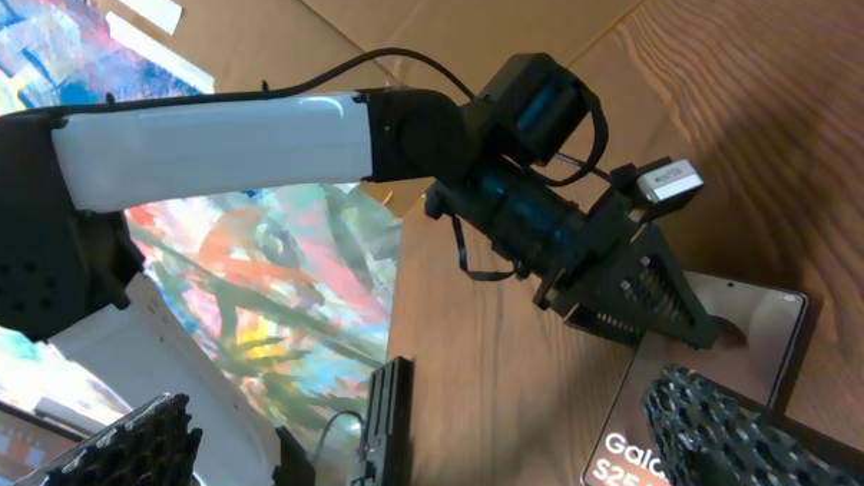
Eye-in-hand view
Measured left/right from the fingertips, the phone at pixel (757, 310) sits 8.7 inches to the right.
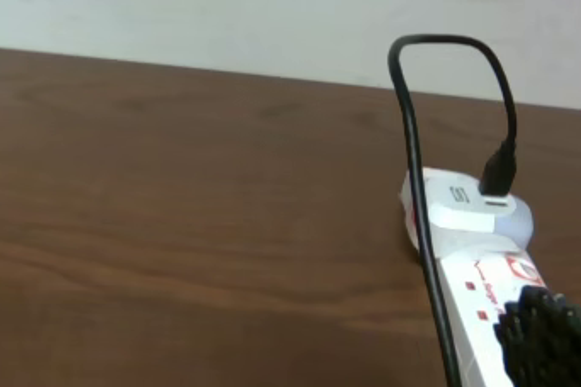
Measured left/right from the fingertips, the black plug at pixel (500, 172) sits 6.6 inches to the right.
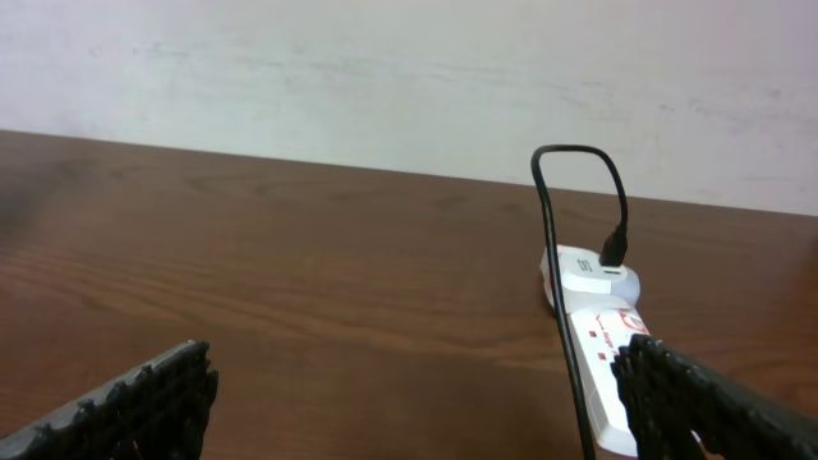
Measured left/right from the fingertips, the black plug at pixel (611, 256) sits 6.4 inches to the right.
